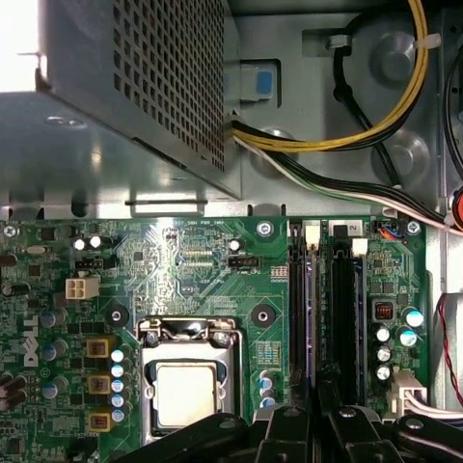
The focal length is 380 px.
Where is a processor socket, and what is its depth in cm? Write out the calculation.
Position in the image: (189, 356)
Edges: (140, 380), (241, 377)
Apparent size = sqrt((241 - 140)^2 + (380 - 377)^2) = 101 px
True size ≈ 4.9 cm
Depth = focal length * true size / apparent size = 380 * 4.9 / 101 = 18.4 cm
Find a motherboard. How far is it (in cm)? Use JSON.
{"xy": [127, 330], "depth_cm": 19.3}
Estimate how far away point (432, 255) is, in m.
0.192
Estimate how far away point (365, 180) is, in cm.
19.5
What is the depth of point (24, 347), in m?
0.196
